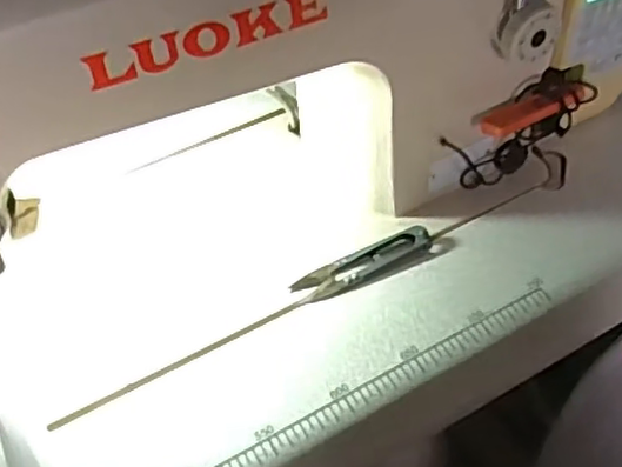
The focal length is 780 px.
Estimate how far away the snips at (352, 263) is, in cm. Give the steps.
Endpoints: (290, 292), (427, 231)
Actual span ≈ 10.1 cm
Span in the image = √((427 − 290)² + (292 − 231)²) = 150 px
Depth = focal length × actual span ÷ span in the image = 780 × 10.1 ÷ 150 = 52.5 cm
